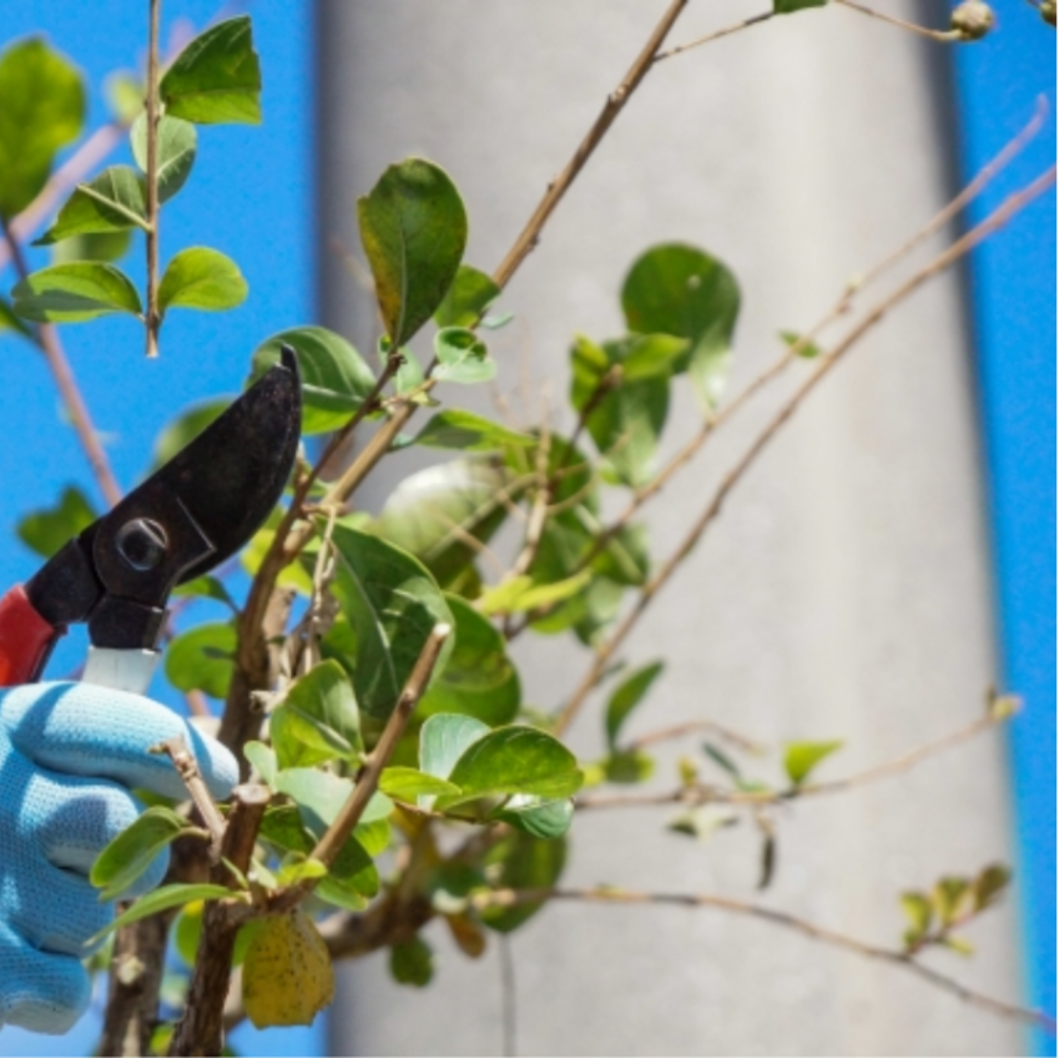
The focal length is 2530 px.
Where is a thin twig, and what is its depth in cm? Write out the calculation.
Pixel: (794, 792)
Opposite edges: (578, 807), (1011, 712)
Apparent span = sqrt((1011 - 578)^2 + (807 - 712)^2) = 443 px
True span ≈ 14.0 cm
Depth = focal length * true span / apparent span = 2530 * 14.0 / 443 = 80.0 cm
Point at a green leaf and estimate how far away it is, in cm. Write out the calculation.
Pixel: (383, 613)
Opposite edges: (376, 537), (389, 712)
Apparent span = sqrt((389 - 376)^2 + (712 - 537)^2) = 175 px
True span ≈ 4.3 cm
Depth = focal length * true span / apparent span = 2530 * 4.3 / 175 = 62.2 cm
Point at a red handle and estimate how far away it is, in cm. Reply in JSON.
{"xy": [12, 642], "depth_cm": 66.7}
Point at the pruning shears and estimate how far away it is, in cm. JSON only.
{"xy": [152, 545], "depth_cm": 63.5}
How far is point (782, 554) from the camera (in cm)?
105.9
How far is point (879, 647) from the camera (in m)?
1.066
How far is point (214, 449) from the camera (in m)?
0.621
